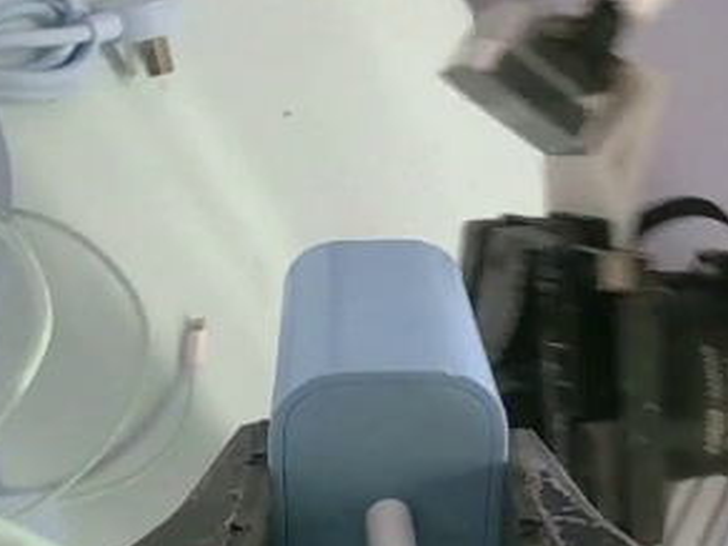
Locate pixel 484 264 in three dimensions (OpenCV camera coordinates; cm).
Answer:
(3.3, -0.2, 29.4)

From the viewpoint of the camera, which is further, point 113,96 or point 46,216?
point 113,96

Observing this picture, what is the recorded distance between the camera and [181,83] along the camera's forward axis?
0.515 meters

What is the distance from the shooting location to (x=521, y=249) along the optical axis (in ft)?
0.895

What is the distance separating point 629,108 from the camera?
0.912ft

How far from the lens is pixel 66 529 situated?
0.425 metres

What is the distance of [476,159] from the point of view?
2.151 feet

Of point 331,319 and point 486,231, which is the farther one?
point 486,231

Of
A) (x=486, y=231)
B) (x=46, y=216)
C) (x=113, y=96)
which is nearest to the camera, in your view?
(x=486, y=231)

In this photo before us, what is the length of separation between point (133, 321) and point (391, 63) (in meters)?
0.238

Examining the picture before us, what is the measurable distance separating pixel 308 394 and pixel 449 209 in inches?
19.82

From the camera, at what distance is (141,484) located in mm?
451

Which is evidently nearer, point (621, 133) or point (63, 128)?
point (621, 133)

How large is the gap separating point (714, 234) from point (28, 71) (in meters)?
0.476

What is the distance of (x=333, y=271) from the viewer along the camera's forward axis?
153 mm

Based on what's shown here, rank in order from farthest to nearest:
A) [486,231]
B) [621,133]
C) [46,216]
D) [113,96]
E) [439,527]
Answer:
[113,96]
[46,216]
[486,231]
[621,133]
[439,527]

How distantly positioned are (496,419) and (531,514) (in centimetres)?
1.9

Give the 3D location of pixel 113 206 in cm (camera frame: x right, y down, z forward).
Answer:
(-10.8, -2.8, 47.3)

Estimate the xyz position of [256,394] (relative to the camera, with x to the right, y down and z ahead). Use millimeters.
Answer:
(-49, 57, 502)

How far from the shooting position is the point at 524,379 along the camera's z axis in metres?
0.275

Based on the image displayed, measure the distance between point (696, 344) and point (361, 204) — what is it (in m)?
0.316

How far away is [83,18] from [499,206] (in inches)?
11.41

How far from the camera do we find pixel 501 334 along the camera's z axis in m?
0.274
